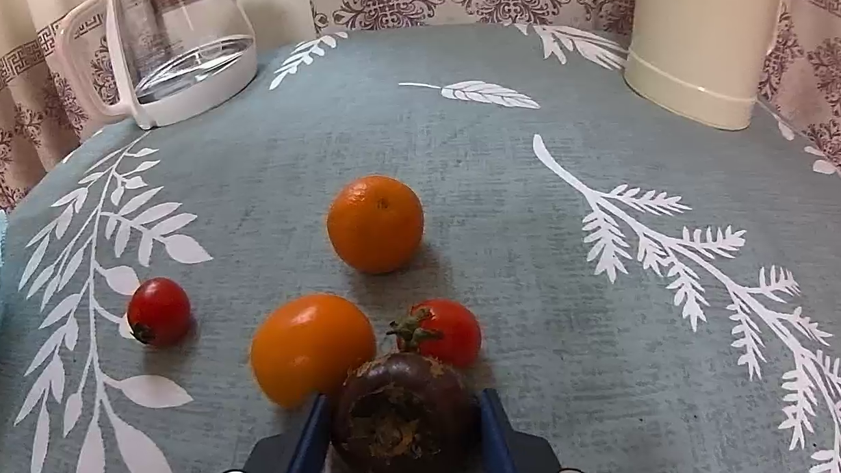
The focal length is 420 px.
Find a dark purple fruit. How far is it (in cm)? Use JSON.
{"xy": [407, 411], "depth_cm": 10.8}
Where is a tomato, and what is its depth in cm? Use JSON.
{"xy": [160, 315], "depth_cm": 15.5}
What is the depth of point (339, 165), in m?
0.23
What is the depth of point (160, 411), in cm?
14.5
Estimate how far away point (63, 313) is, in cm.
18.9
